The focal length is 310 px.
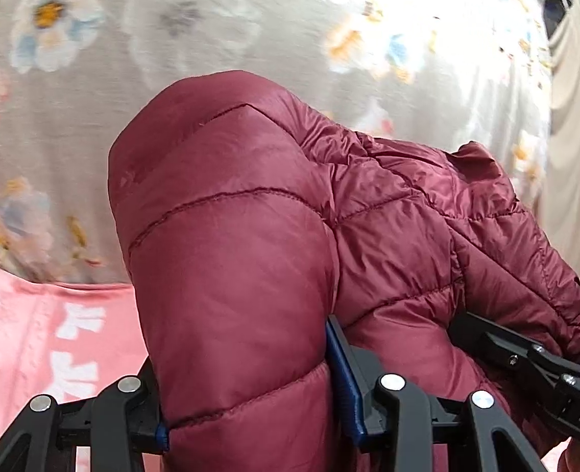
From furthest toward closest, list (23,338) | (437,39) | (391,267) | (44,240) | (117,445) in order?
(437,39) → (44,240) → (23,338) → (391,267) → (117,445)

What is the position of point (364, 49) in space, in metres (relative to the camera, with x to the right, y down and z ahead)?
(0.142, -0.335, 0.486)

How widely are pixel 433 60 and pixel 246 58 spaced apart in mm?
418

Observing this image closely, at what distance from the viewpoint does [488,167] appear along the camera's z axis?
0.197 meters

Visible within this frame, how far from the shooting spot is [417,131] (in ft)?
2.099

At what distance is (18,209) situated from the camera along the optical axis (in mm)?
385

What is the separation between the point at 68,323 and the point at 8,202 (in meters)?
0.243

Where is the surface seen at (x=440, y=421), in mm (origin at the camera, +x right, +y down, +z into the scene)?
(40, 47, 64)

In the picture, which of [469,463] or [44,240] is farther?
[44,240]

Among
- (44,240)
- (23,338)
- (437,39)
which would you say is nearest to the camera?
(23,338)

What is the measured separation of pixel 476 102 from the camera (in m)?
0.663

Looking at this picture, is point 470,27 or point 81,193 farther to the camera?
point 470,27

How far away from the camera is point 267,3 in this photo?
38.1 cm

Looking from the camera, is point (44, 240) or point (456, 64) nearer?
point (44, 240)

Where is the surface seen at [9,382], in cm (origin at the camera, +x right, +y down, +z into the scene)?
(-40.6, 21.9, 28.3)

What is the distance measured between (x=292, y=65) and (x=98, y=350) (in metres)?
0.564

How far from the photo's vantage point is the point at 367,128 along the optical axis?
58.4 cm

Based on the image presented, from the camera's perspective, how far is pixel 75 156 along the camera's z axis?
0.389 meters

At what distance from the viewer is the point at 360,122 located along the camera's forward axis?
570mm

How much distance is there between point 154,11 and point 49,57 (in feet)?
0.556

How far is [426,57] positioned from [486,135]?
35.0 cm

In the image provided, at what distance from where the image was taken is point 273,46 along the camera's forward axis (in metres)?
0.423
